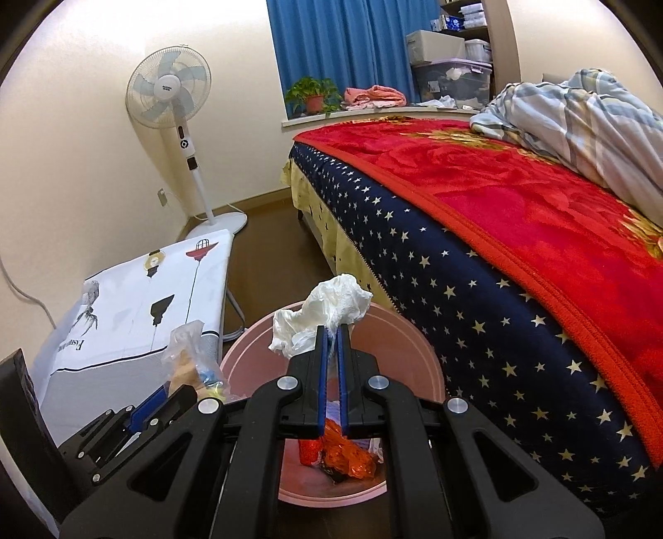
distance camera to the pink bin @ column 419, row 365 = 26.6 cm.
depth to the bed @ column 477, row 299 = 16.4 cm.
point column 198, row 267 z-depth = 44.3 cm.
